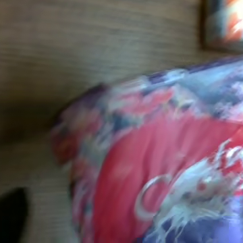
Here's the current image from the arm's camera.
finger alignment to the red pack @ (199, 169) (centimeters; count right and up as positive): [+3, +1]
